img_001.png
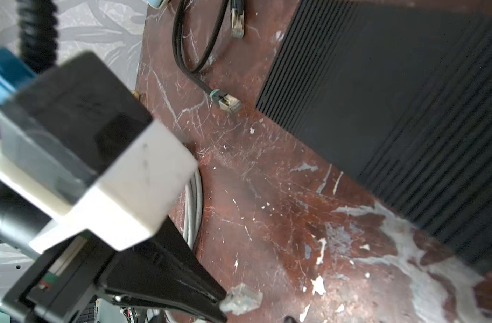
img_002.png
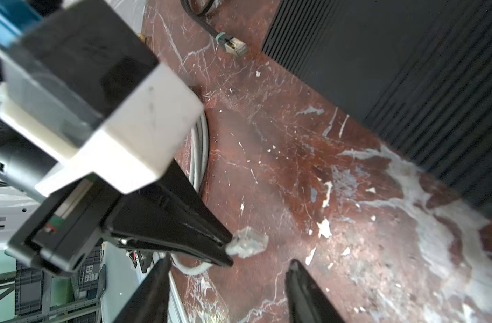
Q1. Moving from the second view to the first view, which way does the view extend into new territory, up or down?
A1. Up

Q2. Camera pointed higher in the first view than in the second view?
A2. Yes

